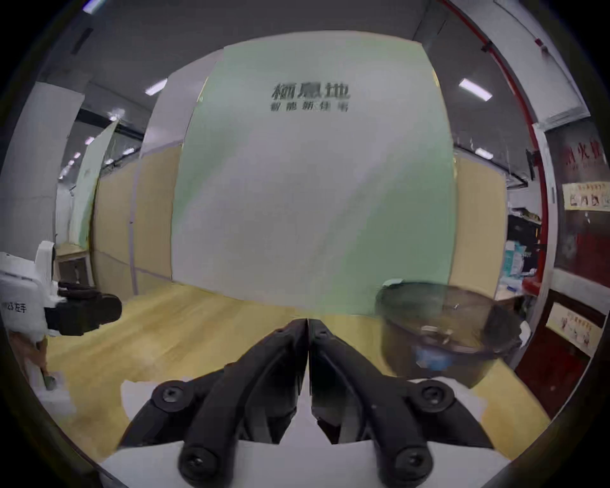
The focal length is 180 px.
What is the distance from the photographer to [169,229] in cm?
66.1

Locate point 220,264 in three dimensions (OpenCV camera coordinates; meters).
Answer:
(-0.317, 0.074, 0.631)

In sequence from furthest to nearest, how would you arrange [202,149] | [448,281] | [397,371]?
1. [202,149]
2. [448,281]
3. [397,371]

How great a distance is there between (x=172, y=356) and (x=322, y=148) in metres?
0.723

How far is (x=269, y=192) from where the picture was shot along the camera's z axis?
58.5 cm

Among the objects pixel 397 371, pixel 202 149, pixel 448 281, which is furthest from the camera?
pixel 202 149

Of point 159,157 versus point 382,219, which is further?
point 159,157

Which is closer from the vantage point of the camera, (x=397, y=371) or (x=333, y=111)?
(x=397, y=371)

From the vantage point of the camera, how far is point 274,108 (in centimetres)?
56.2

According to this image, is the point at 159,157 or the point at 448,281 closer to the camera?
the point at 448,281

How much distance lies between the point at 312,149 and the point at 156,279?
90.7cm

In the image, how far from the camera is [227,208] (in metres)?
0.610

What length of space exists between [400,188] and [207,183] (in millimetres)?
704

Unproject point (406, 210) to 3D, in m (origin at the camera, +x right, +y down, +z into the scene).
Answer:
(0.332, -0.110, 0.522)

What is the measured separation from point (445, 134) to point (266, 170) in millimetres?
702

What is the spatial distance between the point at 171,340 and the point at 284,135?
2.351 feet

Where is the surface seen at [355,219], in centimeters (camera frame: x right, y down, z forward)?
(16.0, -8.0, 55.1)

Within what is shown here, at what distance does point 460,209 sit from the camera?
0.489 m

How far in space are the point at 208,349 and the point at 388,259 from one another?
570 mm

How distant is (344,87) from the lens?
20.38 inches

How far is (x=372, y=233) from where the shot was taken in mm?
546

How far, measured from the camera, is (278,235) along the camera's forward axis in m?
0.591

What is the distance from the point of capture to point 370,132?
0.521 meters
